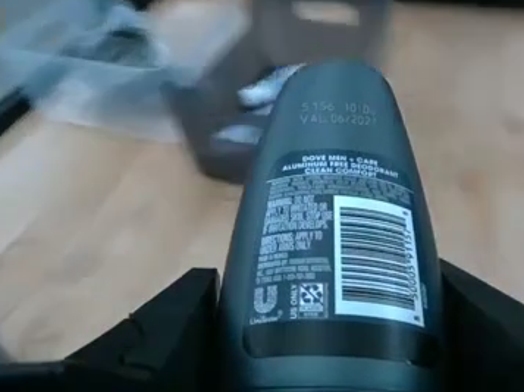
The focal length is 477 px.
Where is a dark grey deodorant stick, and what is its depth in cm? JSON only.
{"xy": [337, 205], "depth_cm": 9.1}
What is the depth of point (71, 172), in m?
0.43
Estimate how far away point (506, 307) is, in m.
0.08
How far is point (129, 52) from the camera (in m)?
0.47
